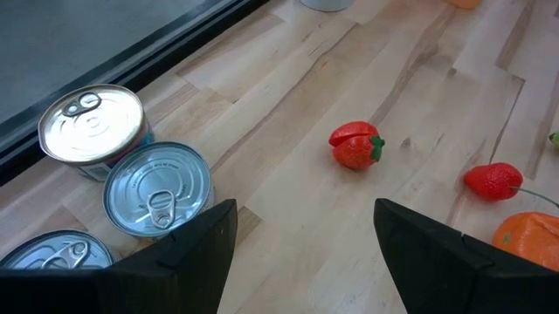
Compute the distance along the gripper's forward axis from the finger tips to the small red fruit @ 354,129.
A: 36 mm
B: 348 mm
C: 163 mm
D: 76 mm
C: 163 mm
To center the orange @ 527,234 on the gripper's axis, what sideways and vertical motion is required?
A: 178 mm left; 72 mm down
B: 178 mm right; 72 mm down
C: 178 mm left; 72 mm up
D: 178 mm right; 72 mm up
B: 178 mm right; 72 mm down
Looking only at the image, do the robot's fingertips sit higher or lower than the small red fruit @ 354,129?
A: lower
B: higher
A: lower
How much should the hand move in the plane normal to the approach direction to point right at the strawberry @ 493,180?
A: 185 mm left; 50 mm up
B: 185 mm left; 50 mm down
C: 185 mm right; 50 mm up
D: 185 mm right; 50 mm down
D: 185 mm right; 50 mm down
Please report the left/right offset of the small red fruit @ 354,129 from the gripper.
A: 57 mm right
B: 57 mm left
A: 57 mm right
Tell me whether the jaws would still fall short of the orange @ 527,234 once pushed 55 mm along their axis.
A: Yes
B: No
A: Yes
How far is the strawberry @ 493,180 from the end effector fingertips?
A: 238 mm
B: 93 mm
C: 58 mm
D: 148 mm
A: 238 mm
